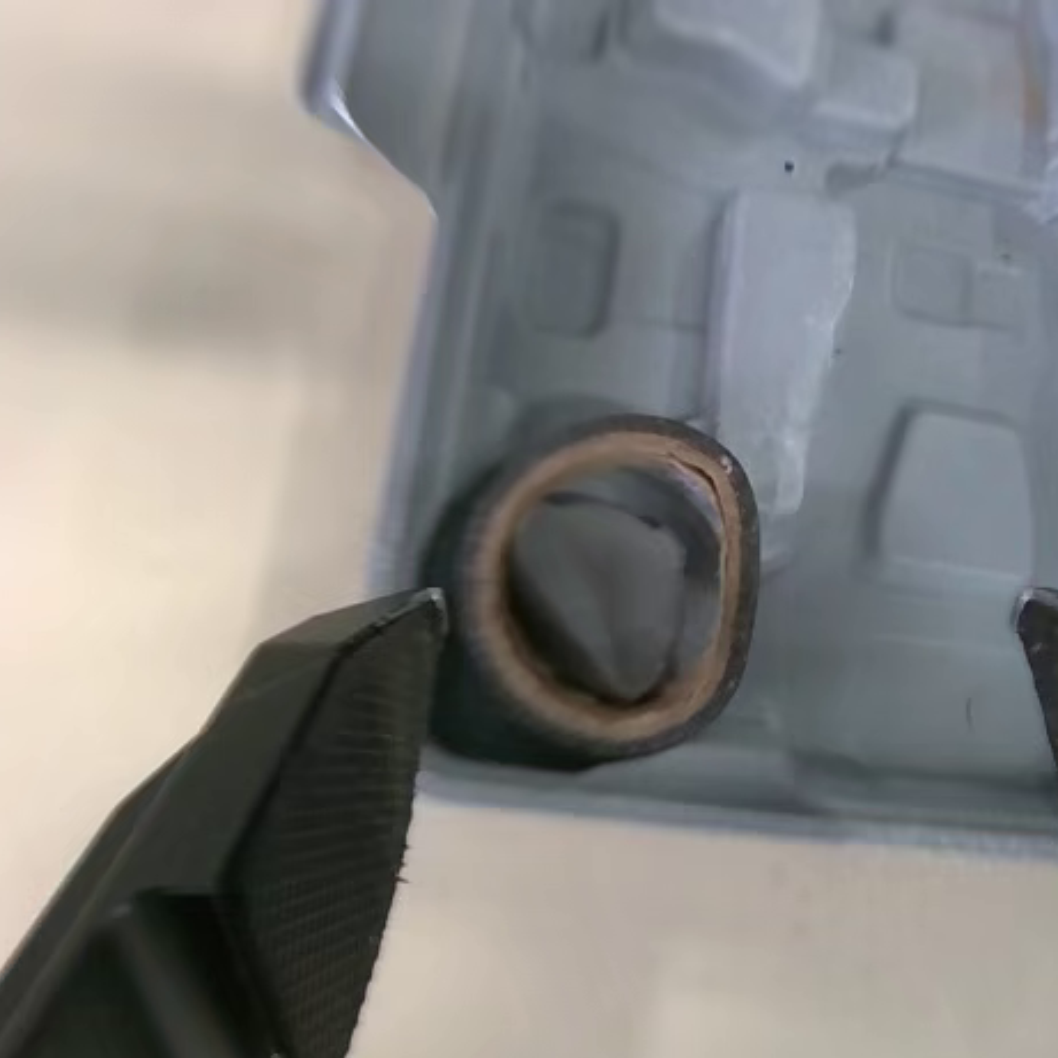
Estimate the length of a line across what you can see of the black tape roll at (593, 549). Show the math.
Actual size: about 4.6 cm
Opposite edges: (593, 421), (593, 763)
Size in pixels = 763 - 421 = 342 px
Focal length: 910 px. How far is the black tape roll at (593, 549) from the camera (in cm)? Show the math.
Distance = focal length * actual size / size in pixels = 910 * 4.6 / 342 = 12.2 cm
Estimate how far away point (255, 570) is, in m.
0.12
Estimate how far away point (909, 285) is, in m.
0.15
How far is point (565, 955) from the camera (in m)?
0.12
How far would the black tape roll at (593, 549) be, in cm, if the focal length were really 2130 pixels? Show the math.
Distance = focal length * actual size / size in pixels = 2130 * 4.6 / 342 = 28.6 cm
